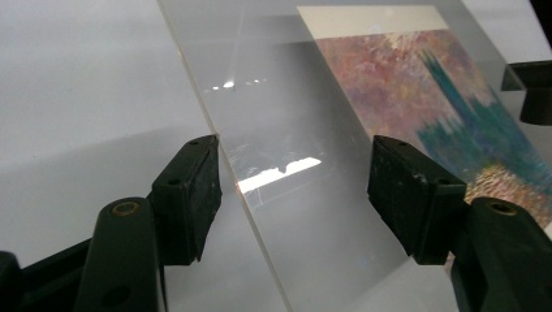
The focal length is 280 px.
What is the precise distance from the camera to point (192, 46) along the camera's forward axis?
14.3cm

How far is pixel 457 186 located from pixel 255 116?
0.102m

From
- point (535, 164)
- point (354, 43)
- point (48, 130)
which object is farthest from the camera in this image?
point (535, 164)

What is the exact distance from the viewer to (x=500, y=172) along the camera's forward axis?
0.156 metres

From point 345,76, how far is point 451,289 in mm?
160

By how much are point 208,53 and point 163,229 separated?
0.343 feet

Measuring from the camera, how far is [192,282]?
0.117 m

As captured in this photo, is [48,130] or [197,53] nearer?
[48,130]

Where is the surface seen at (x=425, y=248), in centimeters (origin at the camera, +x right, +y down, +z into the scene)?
(4.1, 2.6, 7.7)

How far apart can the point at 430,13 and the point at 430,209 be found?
0.615ft

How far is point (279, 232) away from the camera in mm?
141

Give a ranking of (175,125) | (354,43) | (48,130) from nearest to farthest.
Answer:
1. (48,130)
2. (175,125)
3. (354,43)

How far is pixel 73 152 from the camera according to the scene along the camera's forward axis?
0.109m

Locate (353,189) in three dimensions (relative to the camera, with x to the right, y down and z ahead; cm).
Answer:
(4.7, 2.0, 17.0)

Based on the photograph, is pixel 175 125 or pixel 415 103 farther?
pixel 415 103

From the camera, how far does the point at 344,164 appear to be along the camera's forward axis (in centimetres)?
17.1

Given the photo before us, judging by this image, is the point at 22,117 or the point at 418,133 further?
the point at 418,133

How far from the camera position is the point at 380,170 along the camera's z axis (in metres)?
0.096

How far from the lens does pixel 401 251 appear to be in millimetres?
175

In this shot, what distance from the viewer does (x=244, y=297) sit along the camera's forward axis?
125 mm

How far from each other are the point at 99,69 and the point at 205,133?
0.052m

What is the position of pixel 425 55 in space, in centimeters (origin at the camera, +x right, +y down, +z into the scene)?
(9.4, -6.3, 17.5)

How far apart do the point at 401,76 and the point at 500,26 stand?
294 millimetres
